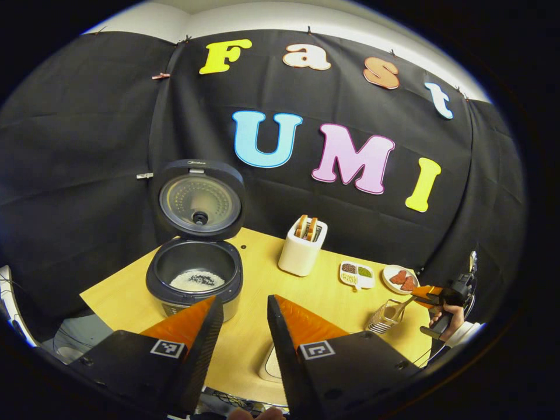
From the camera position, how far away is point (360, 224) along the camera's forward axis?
862mm

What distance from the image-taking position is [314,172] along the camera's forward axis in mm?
828

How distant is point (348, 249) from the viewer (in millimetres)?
914

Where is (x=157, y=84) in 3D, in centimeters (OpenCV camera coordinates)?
(-67.2, -86.3, 68.0)

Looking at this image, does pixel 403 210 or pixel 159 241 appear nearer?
pixel 403 210

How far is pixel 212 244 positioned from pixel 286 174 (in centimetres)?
52.5

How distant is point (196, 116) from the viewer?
0.81m

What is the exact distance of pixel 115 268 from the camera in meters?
0.70

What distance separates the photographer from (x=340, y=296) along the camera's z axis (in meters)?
0.56

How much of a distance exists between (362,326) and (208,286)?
1.566ft

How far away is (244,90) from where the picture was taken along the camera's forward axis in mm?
737

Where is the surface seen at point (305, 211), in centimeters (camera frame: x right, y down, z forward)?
(12.2, 0.8, 89.9)

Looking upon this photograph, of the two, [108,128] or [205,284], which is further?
[108,128]

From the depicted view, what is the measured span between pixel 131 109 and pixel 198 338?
1.12 metres

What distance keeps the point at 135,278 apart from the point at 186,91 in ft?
3.48

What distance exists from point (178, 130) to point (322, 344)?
3.657 feet

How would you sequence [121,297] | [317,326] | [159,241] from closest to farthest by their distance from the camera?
[317,326] < [121,297] < [159,241]

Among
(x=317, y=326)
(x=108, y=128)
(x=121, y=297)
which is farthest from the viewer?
(x=108, y=128)

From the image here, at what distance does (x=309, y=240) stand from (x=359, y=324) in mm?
364

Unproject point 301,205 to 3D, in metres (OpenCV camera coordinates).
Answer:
(0.101, -0.024, 0.892)

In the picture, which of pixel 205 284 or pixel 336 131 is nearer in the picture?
pixel 205 284

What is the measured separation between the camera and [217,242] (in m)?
0.49

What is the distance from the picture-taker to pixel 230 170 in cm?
37.5
